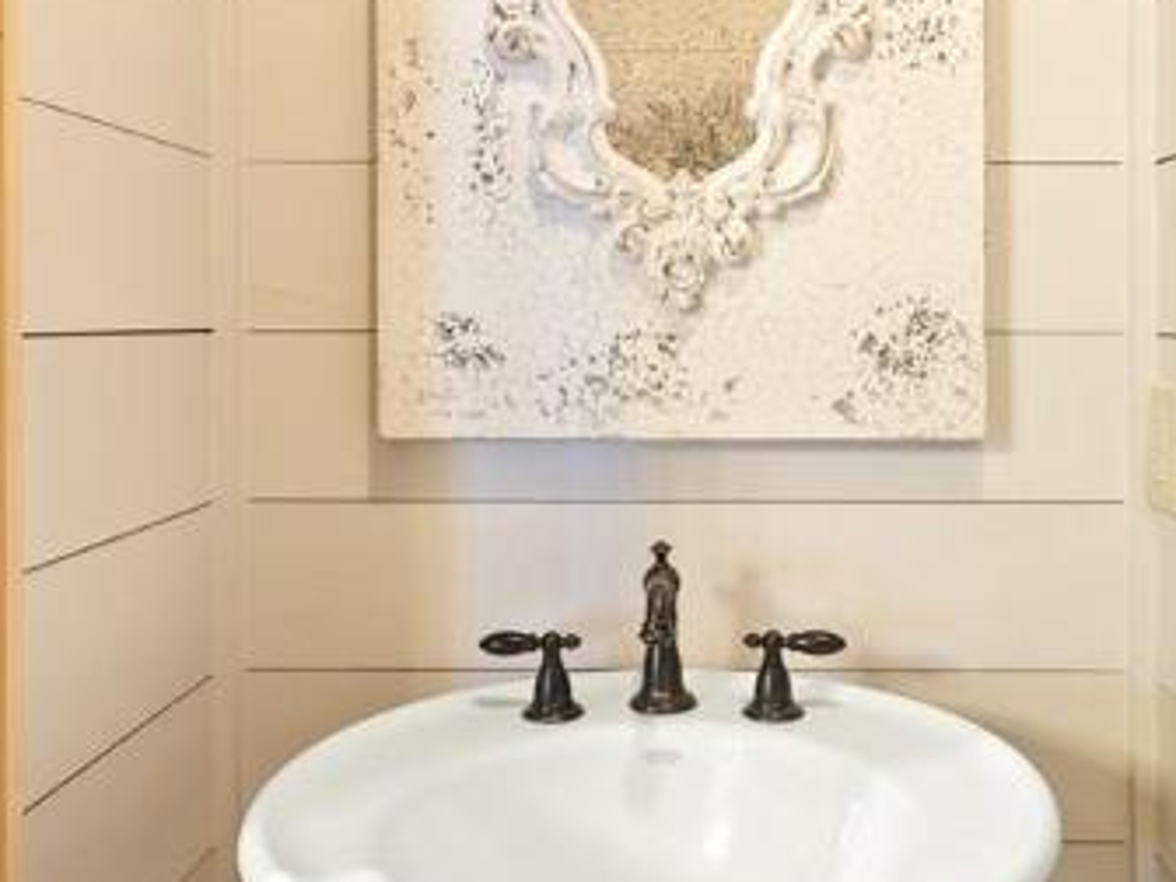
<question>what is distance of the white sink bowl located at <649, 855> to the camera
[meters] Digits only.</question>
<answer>1.46</answer>
